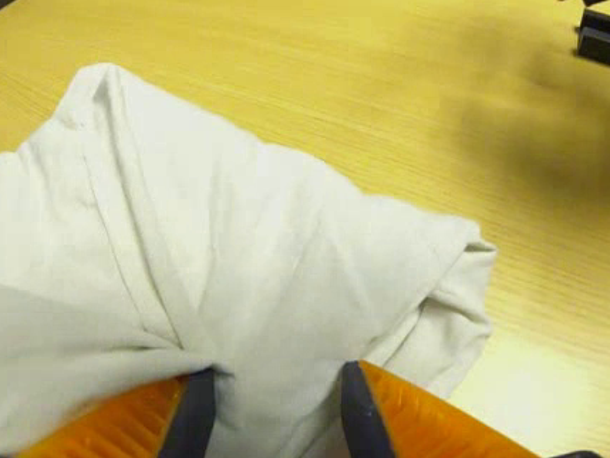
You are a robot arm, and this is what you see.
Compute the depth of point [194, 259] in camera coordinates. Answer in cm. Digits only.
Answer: 16.2
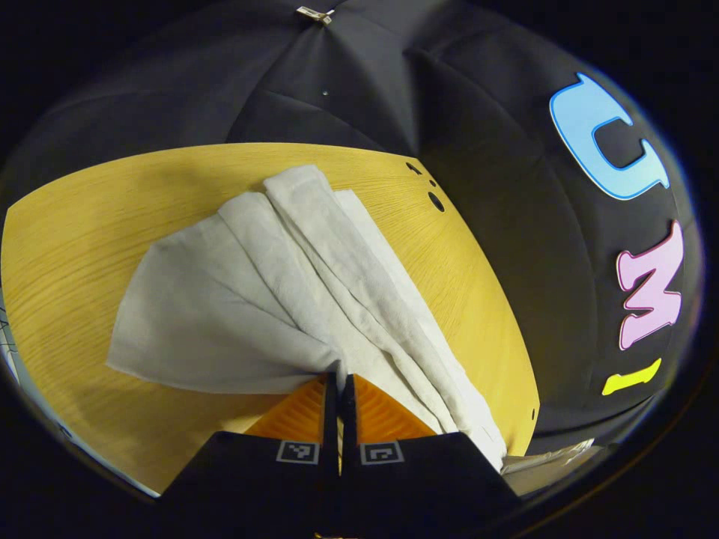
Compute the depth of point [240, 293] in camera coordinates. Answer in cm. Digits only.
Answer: 12.7
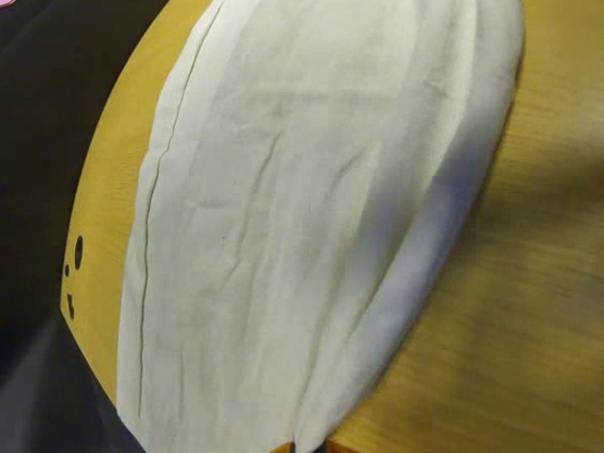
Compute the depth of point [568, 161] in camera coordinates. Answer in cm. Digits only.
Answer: 8.4
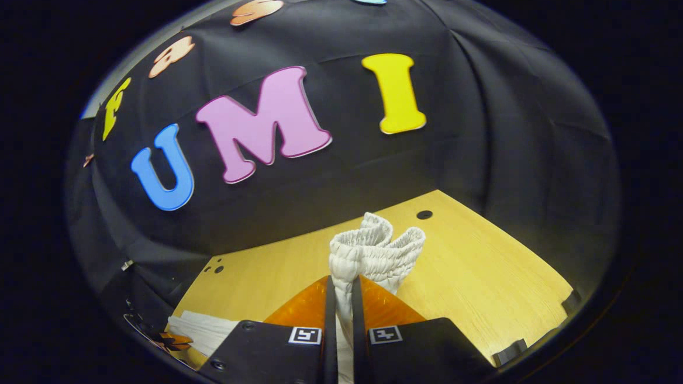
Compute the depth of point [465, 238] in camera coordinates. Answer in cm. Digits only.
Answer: 39.9
